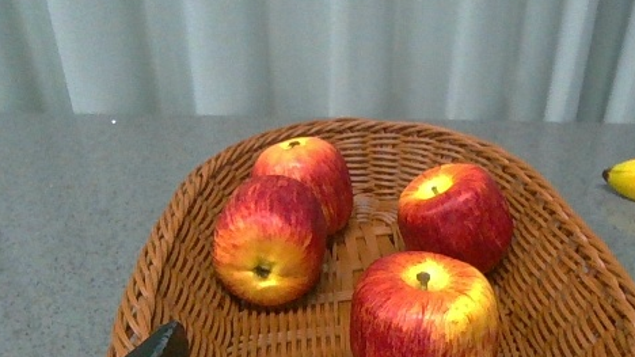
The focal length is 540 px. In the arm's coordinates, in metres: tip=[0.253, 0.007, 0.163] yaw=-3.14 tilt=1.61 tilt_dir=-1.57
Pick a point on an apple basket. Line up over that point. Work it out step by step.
Apple basket: at (168, 276)
Where the gripper would land: below the picture
Offset right in the picture ≈ -0.103 m
Offset up in the picture ≈ 0.147 m
Picture right, in the arm's axes = (cos(yaw), sin(yaw)) = (cos(-3.14), sin(-3.14)) = (-1.000, -0.002)
Picture up, in the arm's axes = (-sin(yaw), cos(yaw)) = (0.002, -1.000)
Move = offset right · picture right + offset up · picture up = -0.103 · (-1.000, -0.002) + 0.147 · (0.002, -1.000) = (0.103, -0.147) m
Goal = tip + move = (0.253, 0.007) + (0.103, -0.147) = (0.356, -0.140) m
Length of the move = √(0.103² + (-0.147)²) = 0.179 m
Lined up before the move (within 0.02 m)? 0.179 ≥ 0.02, so no
